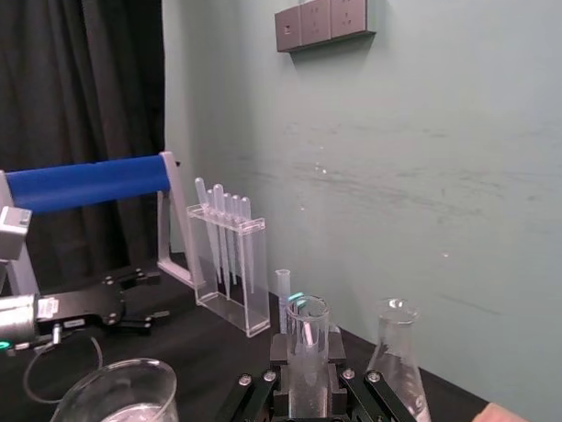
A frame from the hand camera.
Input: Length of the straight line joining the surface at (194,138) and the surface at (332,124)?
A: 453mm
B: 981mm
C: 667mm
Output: C
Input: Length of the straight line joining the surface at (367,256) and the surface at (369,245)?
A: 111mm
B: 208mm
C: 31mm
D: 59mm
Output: C
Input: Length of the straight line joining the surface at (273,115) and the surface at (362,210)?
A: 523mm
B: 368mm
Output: B
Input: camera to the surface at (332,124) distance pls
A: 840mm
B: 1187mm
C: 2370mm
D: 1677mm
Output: A
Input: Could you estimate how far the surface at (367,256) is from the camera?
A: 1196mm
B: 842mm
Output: B
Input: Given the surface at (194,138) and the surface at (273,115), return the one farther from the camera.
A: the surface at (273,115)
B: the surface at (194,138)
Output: B
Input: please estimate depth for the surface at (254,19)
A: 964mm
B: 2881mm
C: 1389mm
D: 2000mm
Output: A
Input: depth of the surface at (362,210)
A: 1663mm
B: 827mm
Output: B
